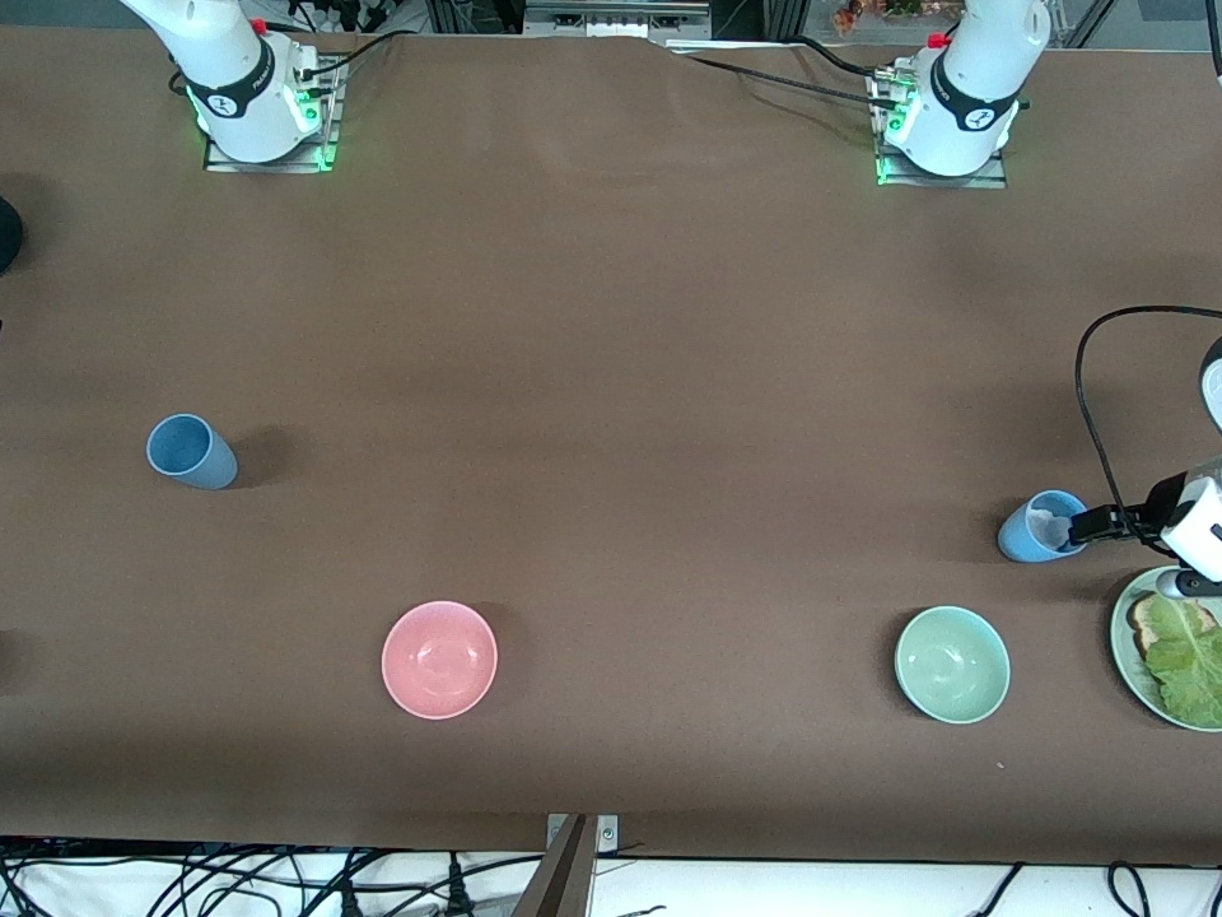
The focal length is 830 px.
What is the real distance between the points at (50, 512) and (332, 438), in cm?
37.3
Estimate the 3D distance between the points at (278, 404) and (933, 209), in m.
0.98
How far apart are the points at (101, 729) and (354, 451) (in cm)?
44.4
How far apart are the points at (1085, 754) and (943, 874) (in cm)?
22.4
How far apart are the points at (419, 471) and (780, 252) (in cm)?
60.2
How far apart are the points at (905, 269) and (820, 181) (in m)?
0.19
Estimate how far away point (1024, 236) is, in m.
1.22
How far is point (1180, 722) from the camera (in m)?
0.99
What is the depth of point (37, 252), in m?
1.20
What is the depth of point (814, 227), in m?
1.22
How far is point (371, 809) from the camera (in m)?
0.97
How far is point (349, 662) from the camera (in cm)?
101.7
